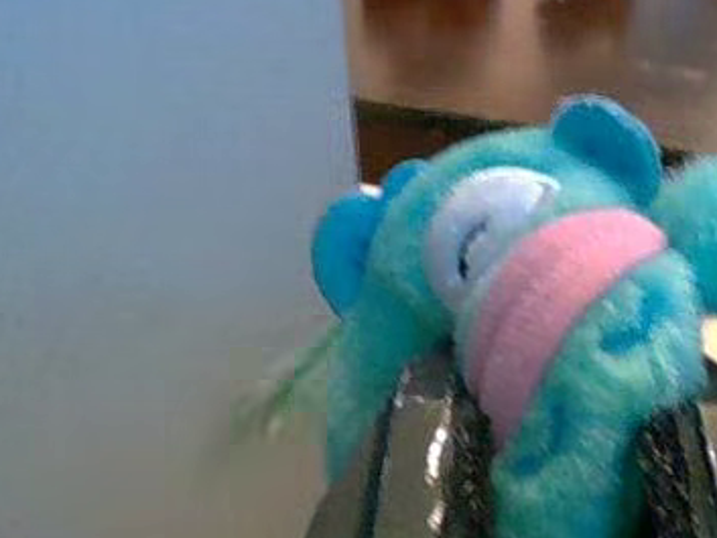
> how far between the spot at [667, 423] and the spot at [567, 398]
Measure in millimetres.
10 mm.
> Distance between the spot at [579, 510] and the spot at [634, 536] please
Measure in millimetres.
6 mm.
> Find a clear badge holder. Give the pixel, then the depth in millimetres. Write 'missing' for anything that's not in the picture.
missing
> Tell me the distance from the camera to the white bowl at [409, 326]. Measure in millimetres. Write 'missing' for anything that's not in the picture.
missing
